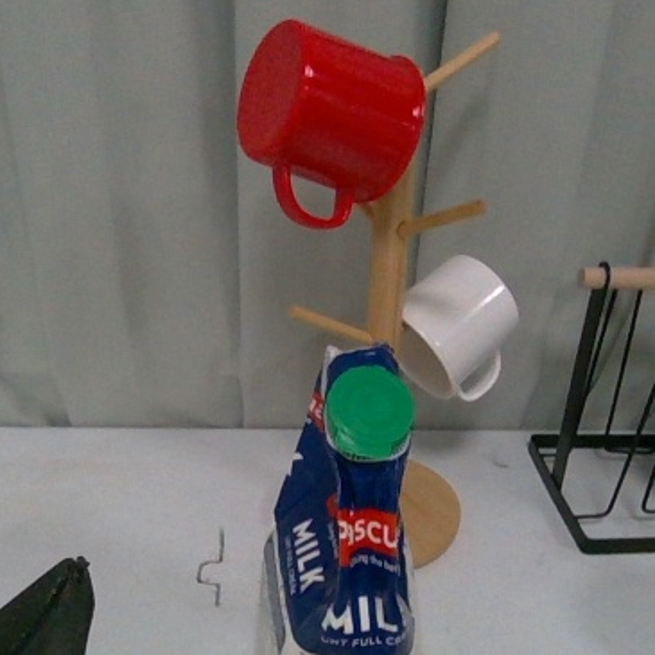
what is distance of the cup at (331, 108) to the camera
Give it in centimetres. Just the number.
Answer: 32.3
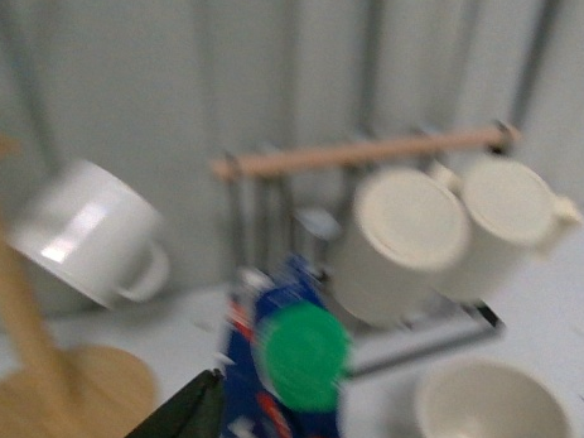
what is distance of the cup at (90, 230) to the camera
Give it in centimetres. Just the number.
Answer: 28.9
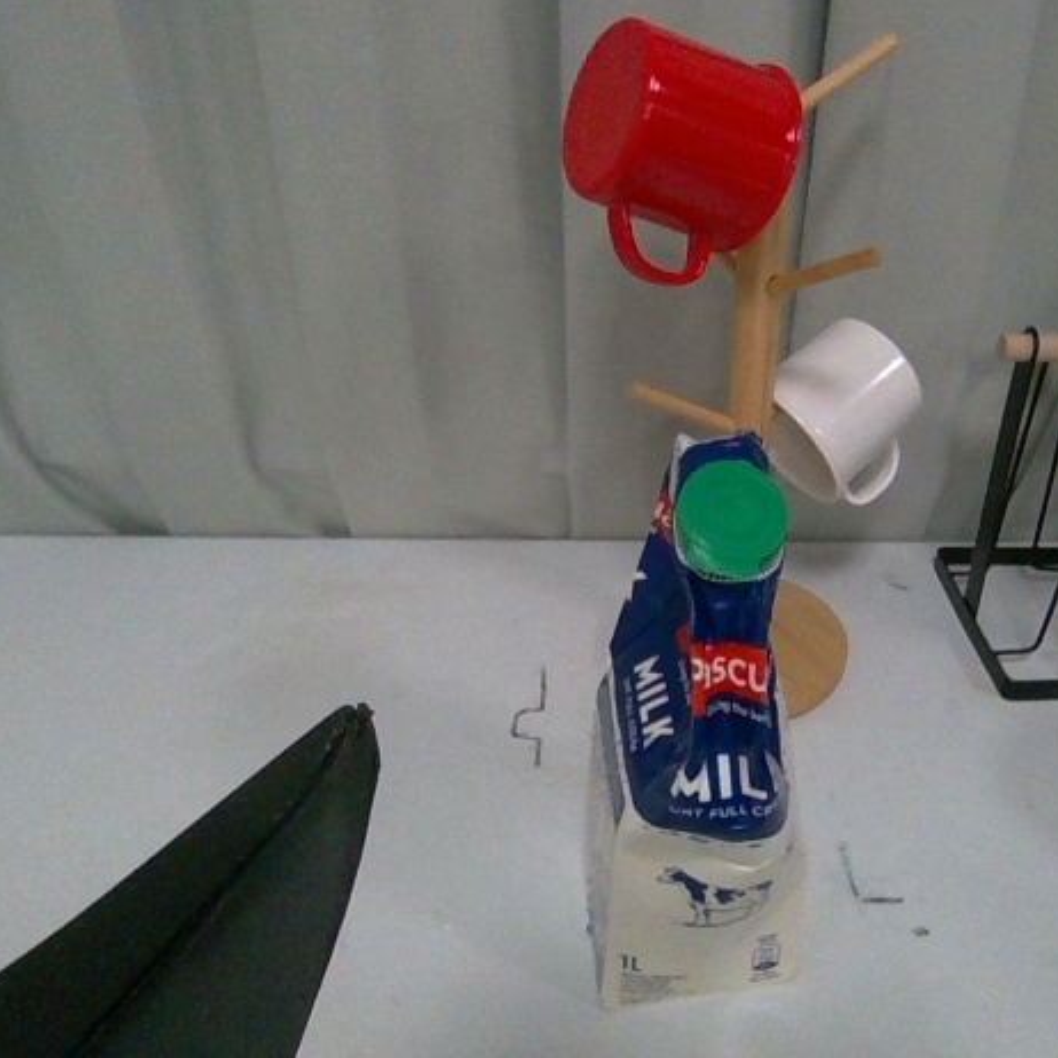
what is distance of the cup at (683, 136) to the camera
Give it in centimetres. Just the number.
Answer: 32.4
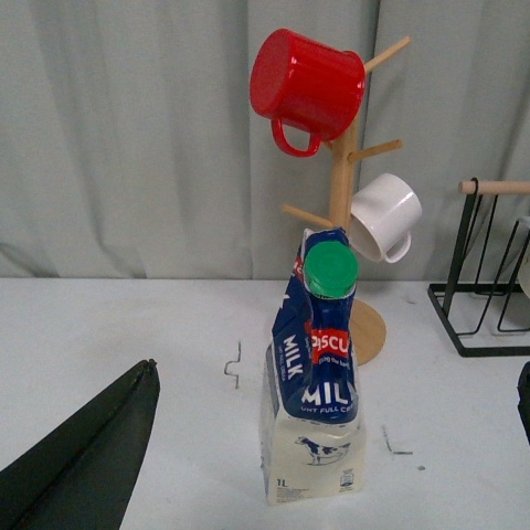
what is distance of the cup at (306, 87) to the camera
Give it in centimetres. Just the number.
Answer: 32.7
